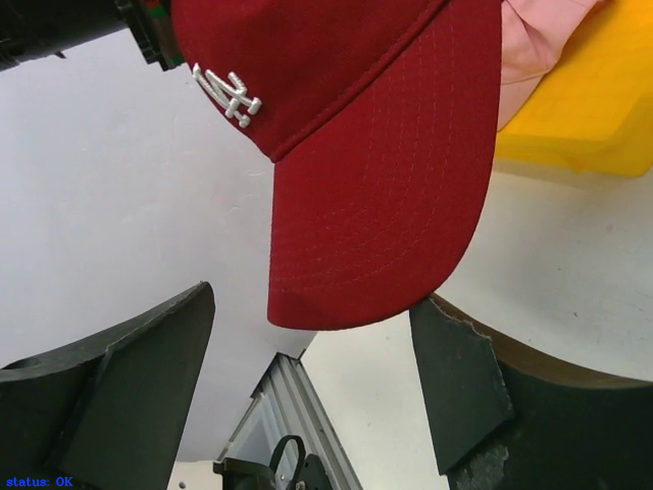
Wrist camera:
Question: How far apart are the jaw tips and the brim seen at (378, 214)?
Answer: 4 cm

